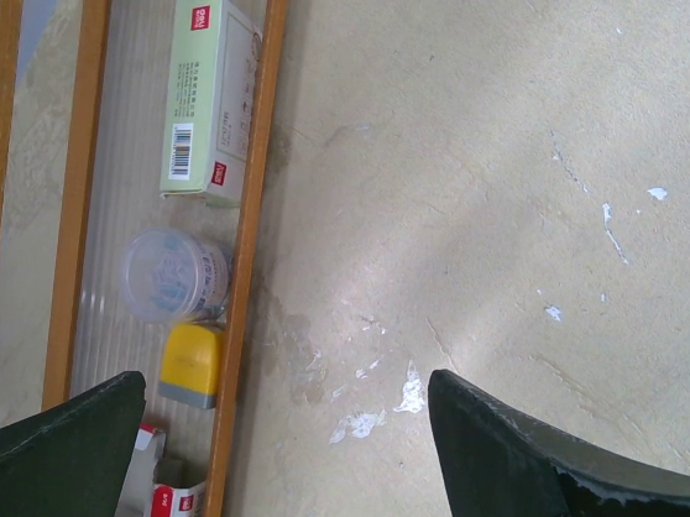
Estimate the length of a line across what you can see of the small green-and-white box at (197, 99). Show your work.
Actual size: about 5.0 cm
Edge pixels: (167, 97), (251, 105)
Apparent size = sqrt((251 - 167)^2 + (105 - 97)^2) = 84 px
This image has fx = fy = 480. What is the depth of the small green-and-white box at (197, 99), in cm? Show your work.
Distance from the camera = focal length * actual size / apparent size = 480 * 5.0 / 84 = 28.6 cm
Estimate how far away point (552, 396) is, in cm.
24.3
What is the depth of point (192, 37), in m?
0.273
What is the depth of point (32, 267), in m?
0.437
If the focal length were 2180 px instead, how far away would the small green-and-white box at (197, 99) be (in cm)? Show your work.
Distance from the camera = focal length * actual size / apparent size = 2180 * 5.0 / 84 = 129.8 cm
